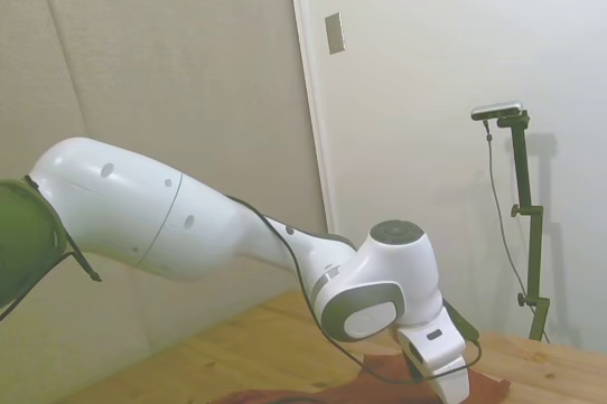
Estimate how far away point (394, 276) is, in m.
0.56
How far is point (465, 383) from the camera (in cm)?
60.3
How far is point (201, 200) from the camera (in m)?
0.44
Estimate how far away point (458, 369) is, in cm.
59.4
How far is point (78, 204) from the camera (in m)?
0.38
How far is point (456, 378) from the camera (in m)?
0.59
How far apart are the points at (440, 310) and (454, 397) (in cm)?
12.0
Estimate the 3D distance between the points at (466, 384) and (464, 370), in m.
0.02
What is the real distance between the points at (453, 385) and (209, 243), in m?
0.37
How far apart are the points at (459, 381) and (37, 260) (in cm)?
49.7
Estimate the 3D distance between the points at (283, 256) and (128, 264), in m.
0.22
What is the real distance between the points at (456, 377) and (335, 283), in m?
0.21
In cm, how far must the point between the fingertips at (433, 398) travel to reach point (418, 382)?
4.2
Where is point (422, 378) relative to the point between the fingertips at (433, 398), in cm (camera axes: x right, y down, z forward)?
-1.5, -2.5, 3.0
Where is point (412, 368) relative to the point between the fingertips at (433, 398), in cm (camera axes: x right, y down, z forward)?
-3.5, -4.9, 0.8
